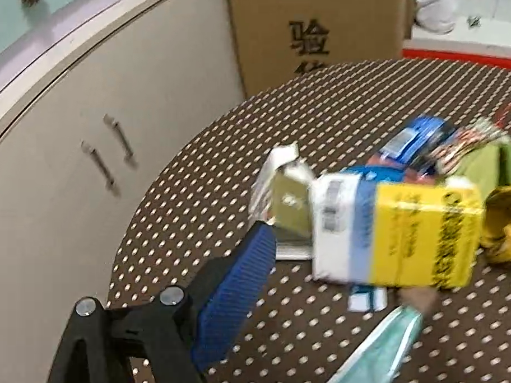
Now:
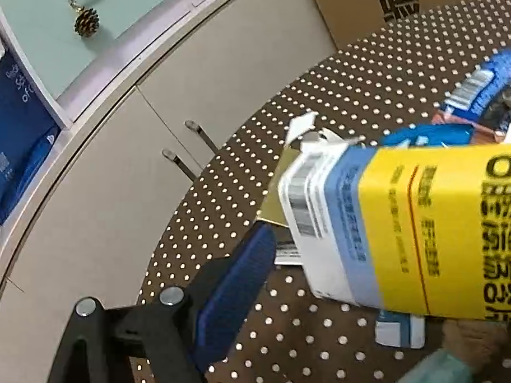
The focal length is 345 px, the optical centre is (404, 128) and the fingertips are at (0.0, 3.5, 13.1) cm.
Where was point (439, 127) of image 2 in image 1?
[381, 169]
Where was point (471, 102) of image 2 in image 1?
[400, 153]
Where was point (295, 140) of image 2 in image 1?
[282, 166]
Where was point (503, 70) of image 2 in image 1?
[423, 132]
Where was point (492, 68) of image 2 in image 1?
[416, 130]
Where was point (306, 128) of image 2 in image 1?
[294, 160]
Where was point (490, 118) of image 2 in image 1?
[413, 165]
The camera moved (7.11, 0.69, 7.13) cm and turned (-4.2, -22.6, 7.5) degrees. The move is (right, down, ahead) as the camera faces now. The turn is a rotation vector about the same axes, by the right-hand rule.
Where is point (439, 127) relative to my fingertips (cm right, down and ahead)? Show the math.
Same point in image 1: (381, 169)
Lens distortion: small
Without the rotation = (381, 169) rotated by (4.2, 22.6, -7.5) degrees = (525, 138)
Disparity in x = 525 - 439 = 86 px
Pixels from centre = 525 - 404 = 121 px
Depth = (focal length × move right - pixels from centre × move ahead) / disparity = (345 × 7.11 - 121 × 7.13) / 86 = (2452.95 - 862.73) / 86 = 1590.22 / 86 = 18.5 cm
Right of the camera = (x - centre x) × depth / focal length = (439 - 404) × 18.5 / 345 = 1.9 cm
Down from the camera = (y - centre y) × depth / focal length = (127 - 128) × 18.5 / 345 = -0.1 cm
From the fingertips = (right, down, depth) - fingertips = (1.9, -0.1, 18.5) - (0.0, 3.5, 13.1) = (1.9, -3.6, 5.4) cm
If I closed now, would that point be between the fingertips? no
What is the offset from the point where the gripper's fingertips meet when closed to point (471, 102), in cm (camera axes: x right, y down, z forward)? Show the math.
Same point in image 1: (400, 153)
Lens distortion: small
Without the rotation = (400, 153) rotated by (4.2, 22.6, -7.5) degrees = (544, 119)
Disparity in x = 544 - 471 = 73 px
Pixels from centre = 544 - 404 = 140 px
Depth = (focal length × move right - pixels from centre × move ahead) / disparity = (345 × 7.11 - 140 × 7.13) / 73 = (2452.95 - 998.2) / 73 = 1454.75 / 73 = 19.9 cm
Right of the camera = (x - centre x) × depth / focal length = (471 - 404) × 19.9 / 345 = 3.9 cm
Down from the camera = (y - centre y) × depth / focal length = (102 - 128) × 19.9 / 345 = -1.5 cm
From the fingertips = (right, down, depth) - fingertips = (3.9, -1.5, 19.9) - (0.0, 3.5, 13.1) = (3.9, -5.0, 6.8) cm
If I closed now, would that point be between the fingertips? no
